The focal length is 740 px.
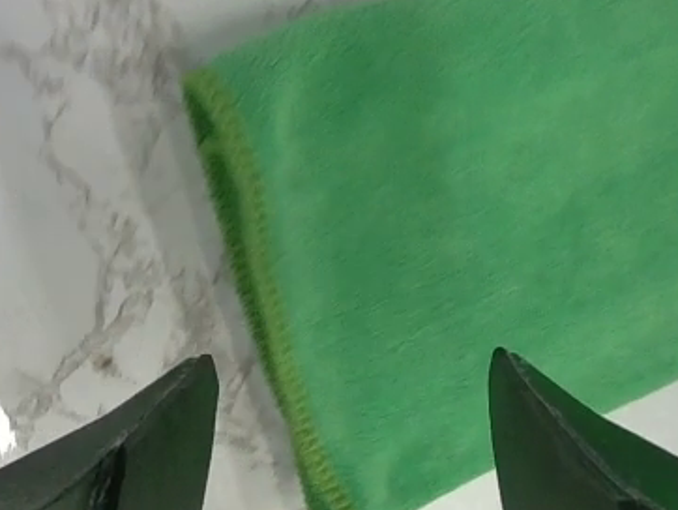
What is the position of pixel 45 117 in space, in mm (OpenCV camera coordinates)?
(-71, -33, 181)

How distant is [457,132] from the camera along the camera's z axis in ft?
0.69

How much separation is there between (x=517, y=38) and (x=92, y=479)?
0.17m

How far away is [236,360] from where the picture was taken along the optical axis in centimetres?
21.4

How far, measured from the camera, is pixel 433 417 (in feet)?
0.73

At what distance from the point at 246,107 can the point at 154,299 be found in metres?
0.06

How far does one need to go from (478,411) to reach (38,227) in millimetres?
139

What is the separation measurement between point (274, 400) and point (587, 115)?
12.9 centimetres

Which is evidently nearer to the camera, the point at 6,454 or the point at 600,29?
the point at 6,454

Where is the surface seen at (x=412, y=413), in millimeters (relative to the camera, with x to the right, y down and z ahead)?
(23, 48, 222)

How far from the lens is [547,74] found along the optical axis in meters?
0.22

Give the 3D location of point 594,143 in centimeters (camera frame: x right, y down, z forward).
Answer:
(8.0, -3.5, 22.8)

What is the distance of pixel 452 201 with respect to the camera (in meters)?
0.21

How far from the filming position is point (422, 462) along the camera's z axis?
0.22m

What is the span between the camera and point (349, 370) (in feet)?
0.70

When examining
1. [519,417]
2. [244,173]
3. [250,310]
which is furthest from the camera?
[250,310]

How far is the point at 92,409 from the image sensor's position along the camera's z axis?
0.663 ft

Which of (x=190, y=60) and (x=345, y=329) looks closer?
(x=190, y=60)

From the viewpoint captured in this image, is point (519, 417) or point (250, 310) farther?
point (250, 310)

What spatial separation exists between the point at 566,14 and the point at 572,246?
7.0cm

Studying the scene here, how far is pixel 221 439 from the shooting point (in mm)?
218

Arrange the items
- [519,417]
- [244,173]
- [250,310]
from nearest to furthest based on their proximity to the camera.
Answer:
1. [519,417]
2. [244,173]
3. [250,310]
